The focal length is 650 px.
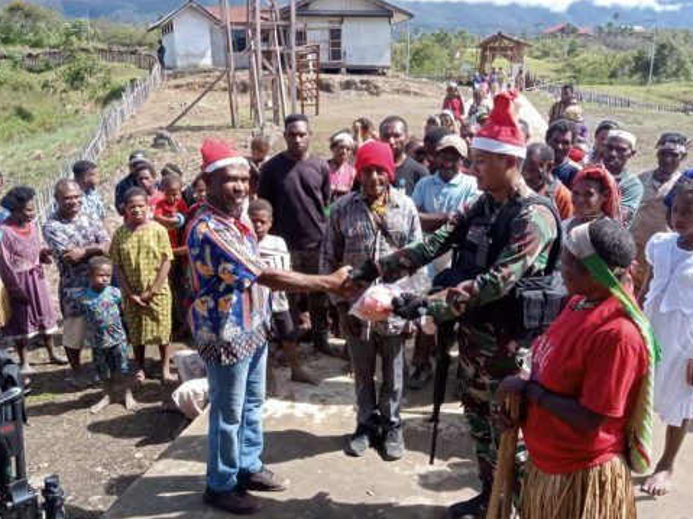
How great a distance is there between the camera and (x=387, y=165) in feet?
12.3

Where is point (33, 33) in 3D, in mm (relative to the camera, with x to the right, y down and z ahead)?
(-21826, -15761, 45540)

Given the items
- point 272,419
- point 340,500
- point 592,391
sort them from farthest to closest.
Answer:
point 272,419, point 340,500, point 592,391

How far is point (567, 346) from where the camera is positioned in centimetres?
233

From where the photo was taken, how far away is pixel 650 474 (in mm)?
3661

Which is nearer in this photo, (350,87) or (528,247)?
(528,247)

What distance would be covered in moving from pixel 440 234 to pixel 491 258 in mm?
371

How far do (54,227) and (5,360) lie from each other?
3.46 metres

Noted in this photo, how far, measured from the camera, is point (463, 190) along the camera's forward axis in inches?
193

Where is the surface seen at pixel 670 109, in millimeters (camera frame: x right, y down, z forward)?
(13426, -6236, 27148)

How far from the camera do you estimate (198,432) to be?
4.19 meters

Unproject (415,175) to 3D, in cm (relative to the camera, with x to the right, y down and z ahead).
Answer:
(59, -71, 553)

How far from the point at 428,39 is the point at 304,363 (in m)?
51.6

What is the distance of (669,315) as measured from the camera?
3477 mm

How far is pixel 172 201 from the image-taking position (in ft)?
20.5

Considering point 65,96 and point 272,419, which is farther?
point 65,96

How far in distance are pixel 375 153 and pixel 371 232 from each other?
479 millimetres

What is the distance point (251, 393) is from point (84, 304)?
2442 millimetres

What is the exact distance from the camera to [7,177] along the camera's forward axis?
18.7 metres

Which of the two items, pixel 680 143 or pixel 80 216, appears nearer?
pixel 680 143

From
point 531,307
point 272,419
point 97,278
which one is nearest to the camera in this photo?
point 531,307

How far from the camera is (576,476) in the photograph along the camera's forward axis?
2.40 metres

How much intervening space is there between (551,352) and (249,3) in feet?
52.5
